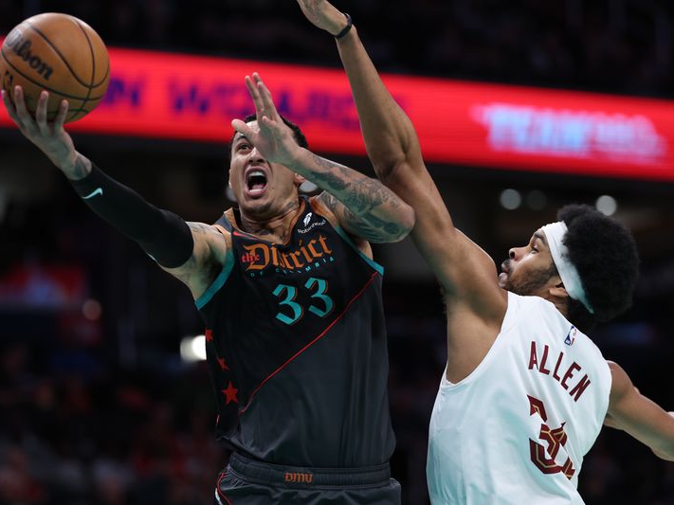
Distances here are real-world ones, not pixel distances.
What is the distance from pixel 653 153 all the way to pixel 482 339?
9579 millimetres

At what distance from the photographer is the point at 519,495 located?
3.75m

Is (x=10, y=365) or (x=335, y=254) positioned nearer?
(x=335, y=254)

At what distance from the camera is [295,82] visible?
11.3 metres

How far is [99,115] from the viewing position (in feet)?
34.6

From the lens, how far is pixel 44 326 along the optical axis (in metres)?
14.0

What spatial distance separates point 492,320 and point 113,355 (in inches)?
441

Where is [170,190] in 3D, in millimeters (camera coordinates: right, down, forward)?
(-2975, -1099, 18175)

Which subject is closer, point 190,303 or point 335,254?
point 335,254

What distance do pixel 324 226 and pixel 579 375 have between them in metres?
1.15

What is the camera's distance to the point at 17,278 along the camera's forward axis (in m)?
15.2

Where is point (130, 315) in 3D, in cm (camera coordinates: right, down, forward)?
(-324, 99, 1597)

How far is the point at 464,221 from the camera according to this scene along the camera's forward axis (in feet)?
63.9

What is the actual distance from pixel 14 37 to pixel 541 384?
89.6 inches

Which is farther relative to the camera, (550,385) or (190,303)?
(190,303)

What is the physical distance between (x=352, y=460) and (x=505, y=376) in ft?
2.15

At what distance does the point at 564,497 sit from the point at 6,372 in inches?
364

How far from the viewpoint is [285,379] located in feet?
12.5

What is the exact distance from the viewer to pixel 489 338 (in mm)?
3799

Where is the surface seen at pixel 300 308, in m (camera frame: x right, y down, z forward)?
(-0.14, 0.21, 3.87)

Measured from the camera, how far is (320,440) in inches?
149

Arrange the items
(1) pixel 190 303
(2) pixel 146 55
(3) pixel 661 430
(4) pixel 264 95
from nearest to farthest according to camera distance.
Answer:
1. (4) pixel 264 95
2. (3) pixel 661 430
3. (2) pixel 146 55
4. (1) pixel 190 303

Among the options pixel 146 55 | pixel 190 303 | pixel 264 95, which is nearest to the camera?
pixel 264 95
